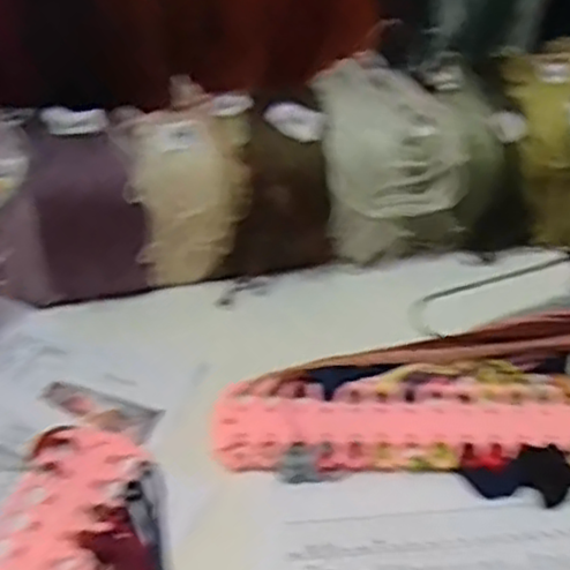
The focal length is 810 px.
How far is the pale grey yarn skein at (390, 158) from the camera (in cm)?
53.3
